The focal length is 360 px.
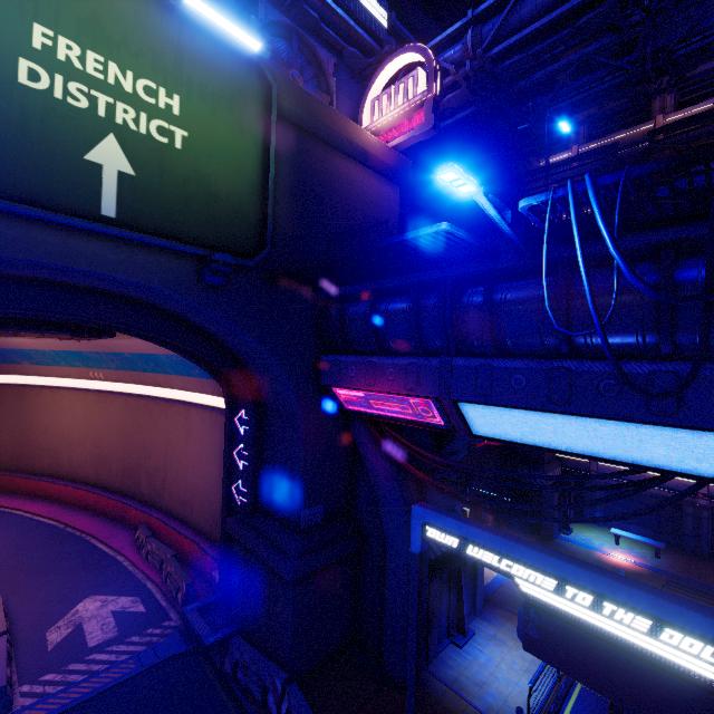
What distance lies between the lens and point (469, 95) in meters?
14.8

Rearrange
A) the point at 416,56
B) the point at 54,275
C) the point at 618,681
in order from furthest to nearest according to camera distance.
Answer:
the point at 416,56
the point at 54,275
the point at 618,681

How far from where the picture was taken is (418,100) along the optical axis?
1347 centimetres

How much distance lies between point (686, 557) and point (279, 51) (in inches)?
1247

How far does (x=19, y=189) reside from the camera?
6.50 meters

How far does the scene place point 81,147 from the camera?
7.12m

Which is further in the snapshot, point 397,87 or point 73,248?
point 397,87

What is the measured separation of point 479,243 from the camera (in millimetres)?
6789

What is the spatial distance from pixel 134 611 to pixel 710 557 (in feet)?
94.9

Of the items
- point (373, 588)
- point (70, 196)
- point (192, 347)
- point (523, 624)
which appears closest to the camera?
point (523, 624)

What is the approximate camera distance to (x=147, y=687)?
11.1m

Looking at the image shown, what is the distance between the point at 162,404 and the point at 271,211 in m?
15.4

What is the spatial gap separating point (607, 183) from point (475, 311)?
4.01m

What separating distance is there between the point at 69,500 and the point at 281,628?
20821mm

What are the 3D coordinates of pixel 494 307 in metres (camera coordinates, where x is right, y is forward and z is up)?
(3.06, 7.94, 1.10)

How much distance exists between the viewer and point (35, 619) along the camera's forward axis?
13.8 meters

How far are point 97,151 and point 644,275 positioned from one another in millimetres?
10713

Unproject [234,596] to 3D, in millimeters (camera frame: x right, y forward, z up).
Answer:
(-4689, 13703, -9185)

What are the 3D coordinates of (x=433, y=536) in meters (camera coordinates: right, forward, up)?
(1.53, 7.16, -3.59)

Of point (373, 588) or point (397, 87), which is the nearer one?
point (373, 588)

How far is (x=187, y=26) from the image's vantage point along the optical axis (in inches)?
333

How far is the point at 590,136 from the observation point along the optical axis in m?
27.3

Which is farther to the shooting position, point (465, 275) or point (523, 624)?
point (465, 275)
